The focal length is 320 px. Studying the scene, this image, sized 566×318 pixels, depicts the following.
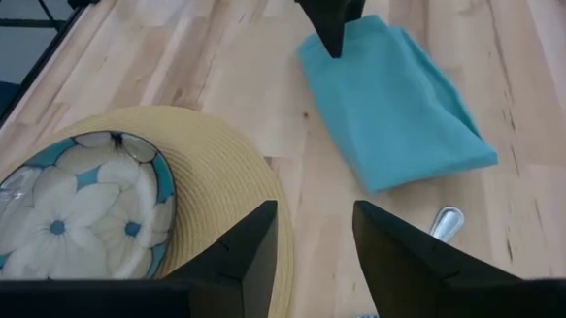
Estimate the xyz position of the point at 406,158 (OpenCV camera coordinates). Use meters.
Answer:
(0.115, 0.000, 0.292)

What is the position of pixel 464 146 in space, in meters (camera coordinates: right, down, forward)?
(0.160, -0.011, 0.274)

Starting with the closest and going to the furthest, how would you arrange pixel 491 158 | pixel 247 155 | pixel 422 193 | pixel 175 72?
1. pixel 491 158
2. pixel 422 193
3. pixel 247 155
4. pixel 175 72

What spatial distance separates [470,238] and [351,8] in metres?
0.268

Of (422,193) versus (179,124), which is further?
(179,124)

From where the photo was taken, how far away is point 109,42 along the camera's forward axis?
47.8 cm

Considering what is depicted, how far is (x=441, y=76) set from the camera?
12.87 inches

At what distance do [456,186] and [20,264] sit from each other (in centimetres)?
42.6

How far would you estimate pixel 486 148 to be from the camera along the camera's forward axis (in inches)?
10.50

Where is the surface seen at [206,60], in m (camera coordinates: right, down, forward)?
(-0.105, -0.135, 0.430)

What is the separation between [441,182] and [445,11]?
0.856ft

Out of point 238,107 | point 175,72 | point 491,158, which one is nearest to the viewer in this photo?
point 491,158

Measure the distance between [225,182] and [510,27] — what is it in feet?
1.322

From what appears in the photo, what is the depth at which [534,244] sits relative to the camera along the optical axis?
0.876ft

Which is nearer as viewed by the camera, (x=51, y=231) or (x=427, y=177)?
(x=427, y=177)

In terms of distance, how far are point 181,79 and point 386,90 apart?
26.4 cm

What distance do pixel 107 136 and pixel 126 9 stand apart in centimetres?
28.2

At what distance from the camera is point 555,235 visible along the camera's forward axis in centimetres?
26.9

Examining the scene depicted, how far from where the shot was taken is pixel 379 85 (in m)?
0.338

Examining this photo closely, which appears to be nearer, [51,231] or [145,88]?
[51,231]

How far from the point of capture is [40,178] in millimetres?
341

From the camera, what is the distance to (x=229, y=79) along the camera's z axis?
1.335ft

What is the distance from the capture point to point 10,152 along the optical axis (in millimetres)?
394
